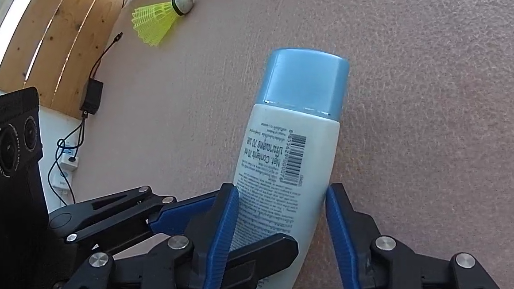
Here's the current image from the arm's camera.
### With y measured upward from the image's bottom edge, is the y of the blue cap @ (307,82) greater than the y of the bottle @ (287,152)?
Yes.

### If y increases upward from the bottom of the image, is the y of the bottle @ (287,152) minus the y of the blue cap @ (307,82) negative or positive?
Negative.

